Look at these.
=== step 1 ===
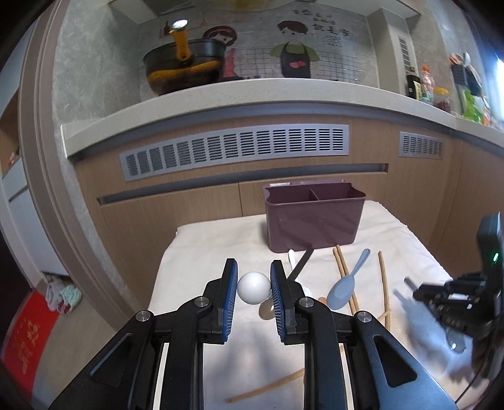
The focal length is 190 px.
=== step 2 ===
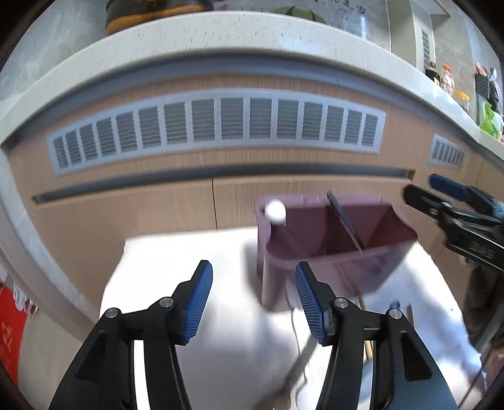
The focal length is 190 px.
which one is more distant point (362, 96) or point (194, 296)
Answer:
point (362, 96)
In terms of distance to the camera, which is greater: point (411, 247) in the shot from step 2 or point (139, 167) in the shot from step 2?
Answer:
point (139, 167) in the shot from step 2
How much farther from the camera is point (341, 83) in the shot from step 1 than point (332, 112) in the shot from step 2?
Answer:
9.8 centimetres
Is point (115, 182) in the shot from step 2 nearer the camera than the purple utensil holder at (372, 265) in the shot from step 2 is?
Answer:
no
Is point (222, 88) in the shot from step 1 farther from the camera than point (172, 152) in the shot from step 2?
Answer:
yes
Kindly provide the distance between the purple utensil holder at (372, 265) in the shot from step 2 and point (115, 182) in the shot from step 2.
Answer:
37.0 centimetres
